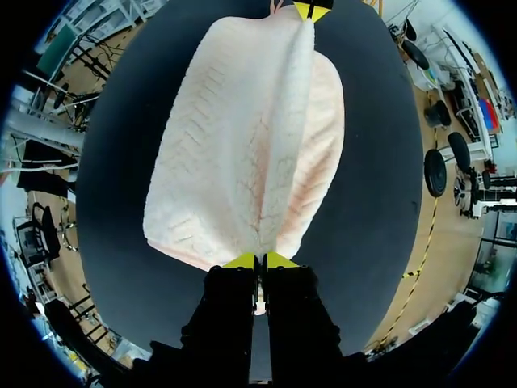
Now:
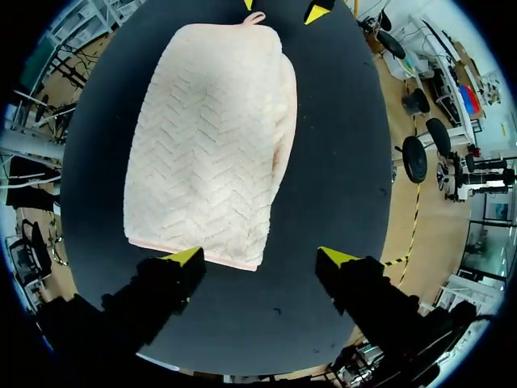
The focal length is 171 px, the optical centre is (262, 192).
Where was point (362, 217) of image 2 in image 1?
[394, 229]
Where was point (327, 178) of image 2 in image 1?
[367, 189]
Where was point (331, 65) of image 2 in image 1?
[369, 74]
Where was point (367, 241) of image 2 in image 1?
[399, 255]
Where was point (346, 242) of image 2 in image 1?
[381, 256]
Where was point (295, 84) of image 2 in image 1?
[338, 90]
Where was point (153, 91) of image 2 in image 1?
[190, 82]
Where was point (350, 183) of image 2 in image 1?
[387, 195]
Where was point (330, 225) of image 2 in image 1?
[366, 237]
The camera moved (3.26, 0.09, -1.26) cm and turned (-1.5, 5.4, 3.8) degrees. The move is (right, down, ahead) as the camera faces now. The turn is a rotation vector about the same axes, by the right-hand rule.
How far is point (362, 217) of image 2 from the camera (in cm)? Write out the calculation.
In image 1: (394, 229)
Lens distortion: too large to triangulate
Depth by eye ≈ 23.7 cm
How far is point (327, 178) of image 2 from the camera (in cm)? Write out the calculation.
In image 1: (367, 189)
Lens distortion: too large to triangulate
Depth by eye ≈ 22.9 cm
